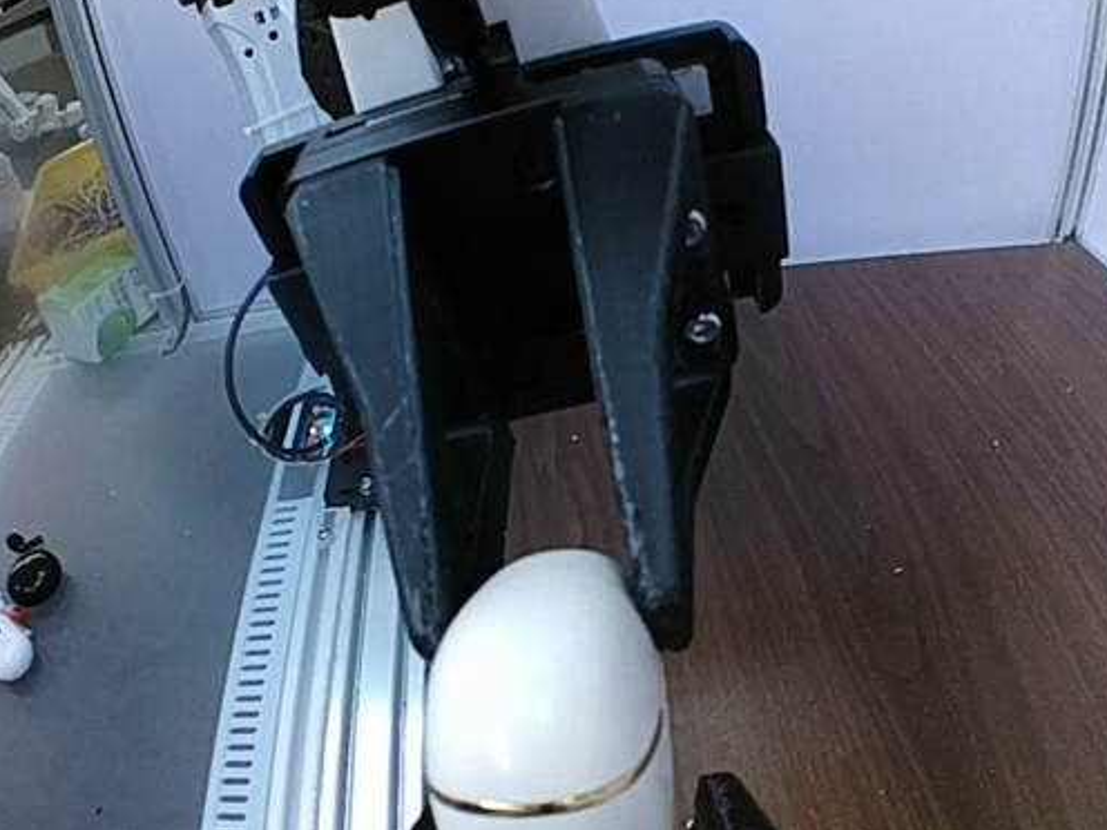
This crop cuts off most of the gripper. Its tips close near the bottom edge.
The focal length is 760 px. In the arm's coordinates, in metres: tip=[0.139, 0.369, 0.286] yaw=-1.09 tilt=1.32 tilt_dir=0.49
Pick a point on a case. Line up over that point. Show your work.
Case: pixel (547, 750)
Going straight down, the gripper lands at: (590, 813)
Error right in the image: about -0.002 m
Error up in the image: about -0.007 m (as if seen from straight overhead; perspective puts the point's pixel above the landing spot)
Image right, in the arm's axes = (cos(yaw), sin(yaw)) = (cos(-1.09), sin(-1.09)) = (0.462, -0.887)
Image up, in the arm's axes = (-sin(yaw), cos(yaw)) = (0.887, 0.462)
Move = error right * image right + error up * image up = -0.002 * (0.462, -0.887) + (-0.007) * (0.887, 0.462) = (-0.007, -0.001) m
Target = tip + move = (0.139, 0.369) + (-0.007, -0.001) = (0.132, 0.368) m
Distance to move = sqrt((-0.007)^2 + (-0.001)^2) = 0.007 m
Lined up to begin with (within 0.02 m)? 0.007 < 0.02, so yes
